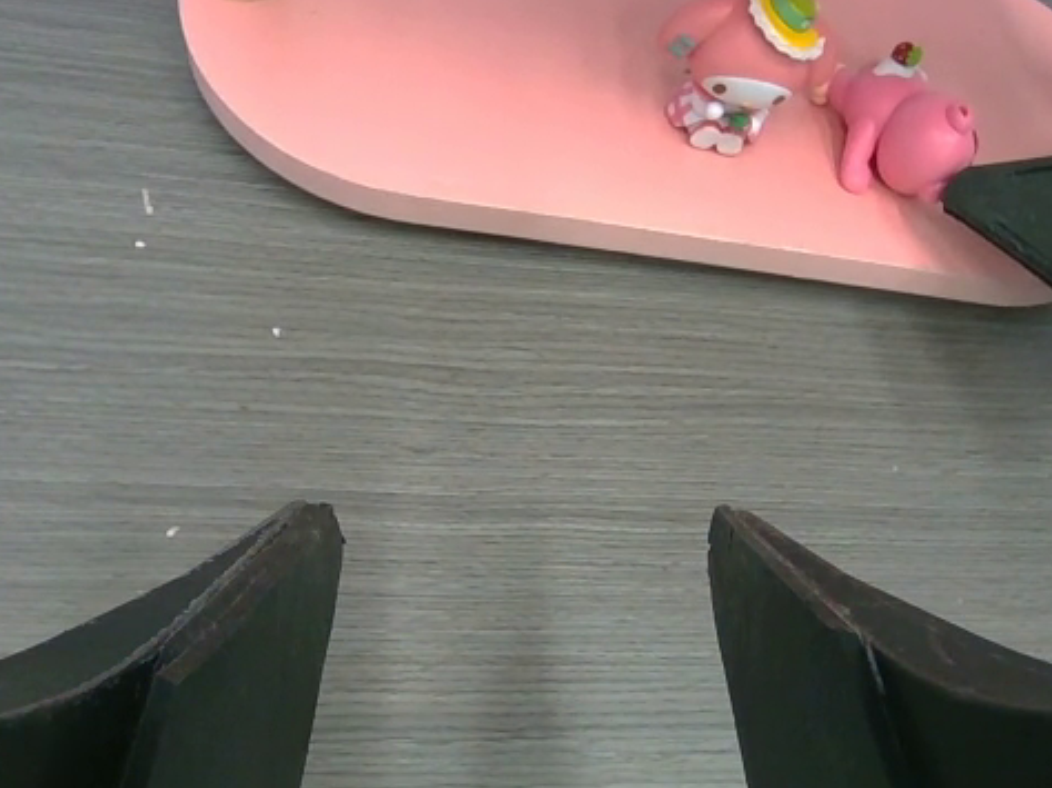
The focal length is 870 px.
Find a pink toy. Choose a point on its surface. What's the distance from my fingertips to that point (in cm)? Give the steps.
Where the fingertips would meet: at (521, 531), depth ≈ 14.9 cm
Pink toy: at (911, 136), depth ≈ 30.4 cm
Forward = object depth - fingertip depth = 30.4 - 14.9 = 15.5 cm
Right of the fingertips ≈ 13.3 cm
Down from the fingertips ≈ -11.9 cm
Distance = sqrt(forward^2 + right^2 + down^2) = sqrt(15.5^2 + 13.3^2 + (-11.9)^2) = 23.6 cm
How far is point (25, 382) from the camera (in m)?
0.26
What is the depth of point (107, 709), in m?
0.07
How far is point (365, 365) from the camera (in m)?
0.28
